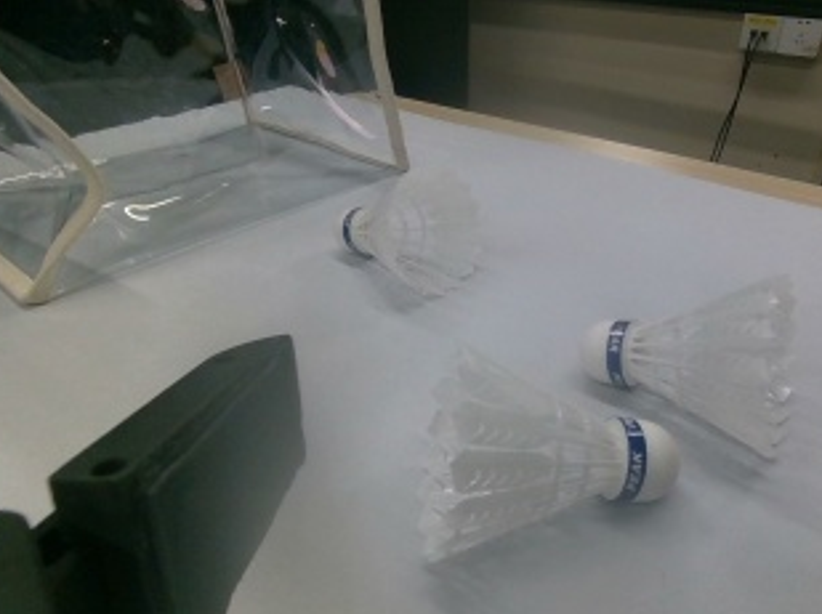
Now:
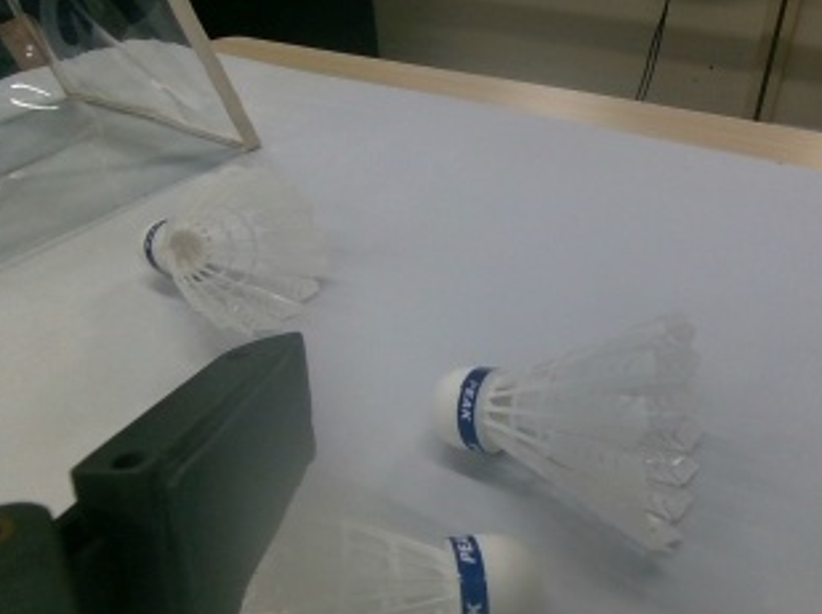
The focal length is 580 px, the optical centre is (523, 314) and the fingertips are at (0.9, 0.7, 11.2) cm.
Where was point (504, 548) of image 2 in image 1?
[657, 431]
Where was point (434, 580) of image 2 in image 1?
[608, 448]
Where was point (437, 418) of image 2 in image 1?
[586, 355]
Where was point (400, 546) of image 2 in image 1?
[589, 418]
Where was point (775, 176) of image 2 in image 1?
out of view
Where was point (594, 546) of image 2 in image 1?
[710, 456]
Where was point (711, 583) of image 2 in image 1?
[804, 487]
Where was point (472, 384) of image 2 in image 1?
[619, 327]
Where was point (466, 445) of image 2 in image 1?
[611, 376]
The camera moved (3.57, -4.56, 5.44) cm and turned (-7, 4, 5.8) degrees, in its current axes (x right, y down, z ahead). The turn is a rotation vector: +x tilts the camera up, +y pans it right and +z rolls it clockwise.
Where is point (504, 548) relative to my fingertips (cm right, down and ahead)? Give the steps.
In image 1: (657, 431)
Lens distortion: small
With the camera's turn undone = (657, 431) rotated by (7, -4, -5.8) degrees = (620, 346)
Disparity in y = 346 - 548 = -202 px
Pixels from centre = 346 - 314 = 32 px
Depth = (focal length · move down - pixels from centre · move ahead) / disparity = (580 · (-4.56) - 32 · 5.44) / (-202) = (-2644.8 - 174.08) / (-202) = -2818.88 / (-202) = 14.0 cm
Right of the camera = (x - centre x) · depth / focal length = (504 - 523) · 14.0 / 580 = -0.5 cm
Down from the camera = (y - centre y) · depth / focal length = (548 - 314) · 14.0 / 580 = 5.6 cm
Offset = (right, down, depth) - fingertips = (-0.5, 5.6, 14.0) - (0.9, 0.7, 11.2) = (-1.4, 4.9, 2.8) cm
Between the fingers? no
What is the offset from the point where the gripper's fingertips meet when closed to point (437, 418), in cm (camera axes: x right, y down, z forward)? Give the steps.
In image 1: (586, 355)
Lens distortion: small
With the camera's turn undone = (586, 355) rotated by (7, -4, -5.8) degrees = (545, 280)
Disparity in y = 280 - 418 = -138 px
Pixels from centre = 280 - 314 = -34 px
Depth = (focal length · move down - pixels from centre · move ahead) / disparity = (580 · (-4.56) - (-34) · 5.44) / (-138) = (-2644.8 - (-184.96)) / (-138) = -2459.84 / (-138) = 17.8 cm
Right of the camera = (x - centre x) · depth / focal length = (437 - 523) · 17.8 / 580 = -2.6 cm
Down from the camera = (y - centre y) · depth / focal length = (418 - 314) · 17.8 / 580 = 3.2 cm
Offset = (right, down, depth) - fingertips = (-2.6, 3.2, 17.8) - (0.9, 0.7, 11.2) = (-3.5, 2.5, 6.6) cm
Between the fingers? no
